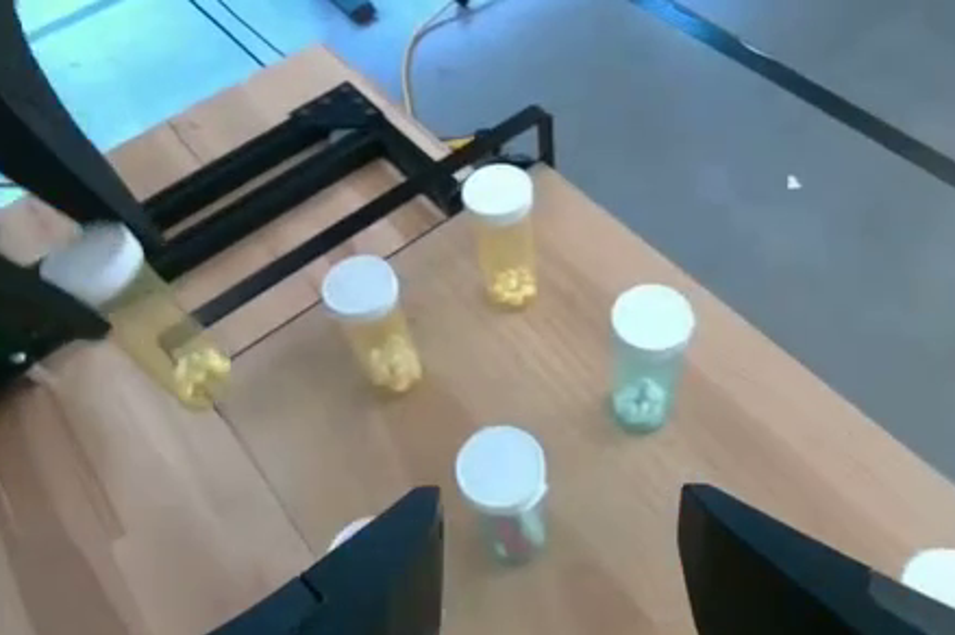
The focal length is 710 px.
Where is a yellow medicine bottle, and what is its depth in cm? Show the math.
Location: (96, 270)
Edges: (74, 243), (226, 383)
Size in the image = sqrt((226 - 74)**2 + (383 - 243)**2) = 207 px
Actual size ~ 5.9 cm
Depth = focal length * actual size / size in the image = 710 * 5.9 / 207 = 20.2 cm
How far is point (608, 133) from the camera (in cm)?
181.3
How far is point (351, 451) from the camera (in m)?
0.283
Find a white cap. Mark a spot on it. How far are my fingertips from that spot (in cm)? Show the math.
Where the fingertips would meet: at (574, 512), depth ~ 10.9 cm
White cap: at (499, 188), depth ~ 26.6 cm
Ahead = object depth - fingertip depth = 26.6 - 10.9 = 15.7 cm
Right of the fingertips ~ -1.3 cm
Down from the fingertips ~ -9.5 cm
Straight-line distance = sqrt(ahead**2 + right**2 + down**2) = sqrt(15.7**2 + (-1.3)**2 + (-9.5)**2) = 18.4 cm
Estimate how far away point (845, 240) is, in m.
1.572
